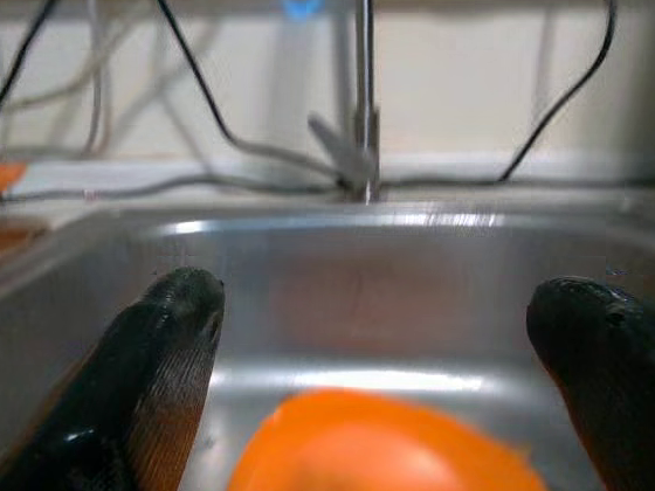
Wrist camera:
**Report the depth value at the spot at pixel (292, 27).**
0.468 metres.

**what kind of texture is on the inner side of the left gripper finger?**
fine parallel ridges

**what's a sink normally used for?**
it's normally used for washing things like dishes or hands.

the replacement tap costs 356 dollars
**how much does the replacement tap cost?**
it costs 356 dollars.

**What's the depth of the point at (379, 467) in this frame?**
0.366 metres.

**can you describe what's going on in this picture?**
two dark gripper fingers reach into a shiny metal sink, with a smooth, bright orange object sitting between them. behind the sink there's a thin metal tap and several loose cables against a pale wall. the orange object is close to the camera and a bit blurry.

